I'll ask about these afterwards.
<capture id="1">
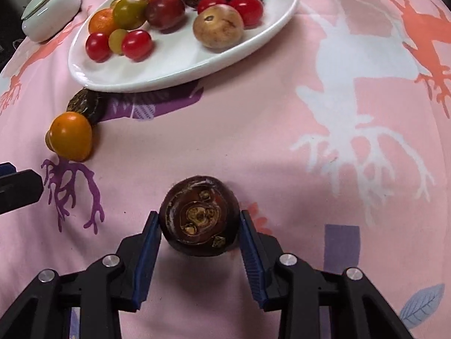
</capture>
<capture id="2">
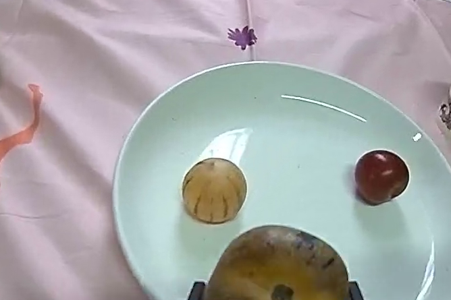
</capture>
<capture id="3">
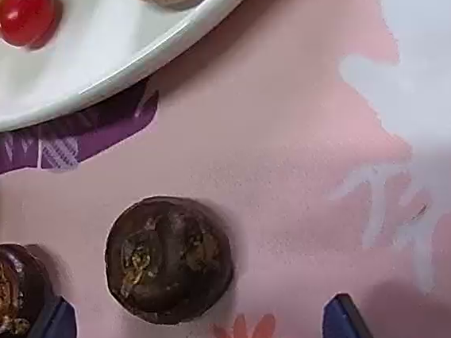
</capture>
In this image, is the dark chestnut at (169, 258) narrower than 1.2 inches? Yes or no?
No

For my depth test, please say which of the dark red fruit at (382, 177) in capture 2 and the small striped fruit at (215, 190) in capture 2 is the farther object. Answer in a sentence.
In terms of distance to the camera, between the dark red fruit at (382, 177) in capture 2 and the small striped fruit at (215, 190) in capture 2 the larger belongs to the dark red fruit.

